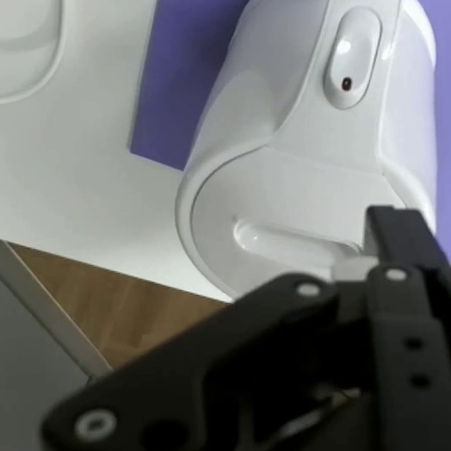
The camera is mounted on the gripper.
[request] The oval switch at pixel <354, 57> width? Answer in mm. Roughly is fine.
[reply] Approx. 17 millimetres.
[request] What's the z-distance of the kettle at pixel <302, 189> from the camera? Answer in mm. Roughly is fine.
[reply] Approx. 273 millimetres.
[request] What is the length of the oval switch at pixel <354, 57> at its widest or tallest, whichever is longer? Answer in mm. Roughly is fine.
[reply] Approx. 40 millimetres.
